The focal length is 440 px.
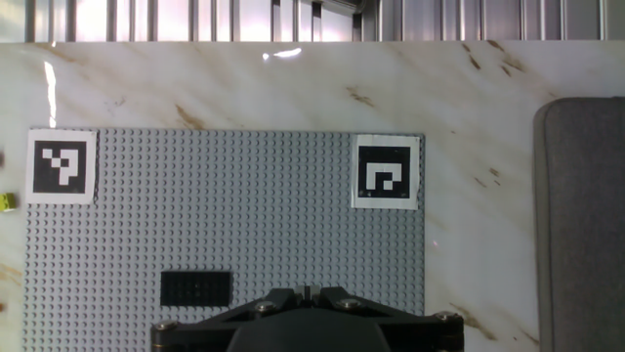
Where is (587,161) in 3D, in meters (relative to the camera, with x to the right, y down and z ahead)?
(0.248, -0.009, 0.404)

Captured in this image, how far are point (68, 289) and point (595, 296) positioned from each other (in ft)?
1.60

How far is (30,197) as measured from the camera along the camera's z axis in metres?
0.42

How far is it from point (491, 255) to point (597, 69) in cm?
20.8

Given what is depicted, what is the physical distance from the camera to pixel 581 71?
0.43 m

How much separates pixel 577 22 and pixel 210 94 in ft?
1.21

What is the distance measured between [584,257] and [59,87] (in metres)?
0.52

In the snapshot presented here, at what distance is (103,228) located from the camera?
42.3 centimetres

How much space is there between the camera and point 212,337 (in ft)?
0.40

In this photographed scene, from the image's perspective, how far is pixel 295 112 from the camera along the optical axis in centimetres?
42.9

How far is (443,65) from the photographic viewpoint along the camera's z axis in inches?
16.94

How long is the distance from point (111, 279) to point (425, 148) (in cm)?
32.5

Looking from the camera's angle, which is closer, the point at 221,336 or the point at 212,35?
the point at 221,336

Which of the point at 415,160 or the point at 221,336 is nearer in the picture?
the point at 221,336

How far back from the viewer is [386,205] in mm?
422

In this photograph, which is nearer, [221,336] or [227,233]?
[221,336]

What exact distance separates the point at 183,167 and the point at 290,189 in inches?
4.16

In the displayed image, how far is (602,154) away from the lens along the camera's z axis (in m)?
0.41

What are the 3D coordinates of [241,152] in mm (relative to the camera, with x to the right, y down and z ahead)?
(-72, -19, 427)

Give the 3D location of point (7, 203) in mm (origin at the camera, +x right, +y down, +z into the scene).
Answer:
(-291, 30, 417)

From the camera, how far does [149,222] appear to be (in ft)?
1.39
